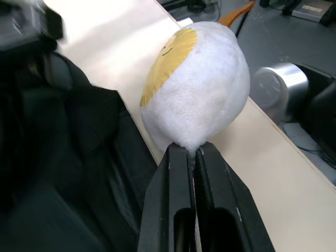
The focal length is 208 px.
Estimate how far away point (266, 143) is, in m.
0.154
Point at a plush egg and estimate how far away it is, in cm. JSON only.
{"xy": [199, 84], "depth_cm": 8.6}
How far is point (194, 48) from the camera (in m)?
0.094
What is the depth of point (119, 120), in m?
0.142
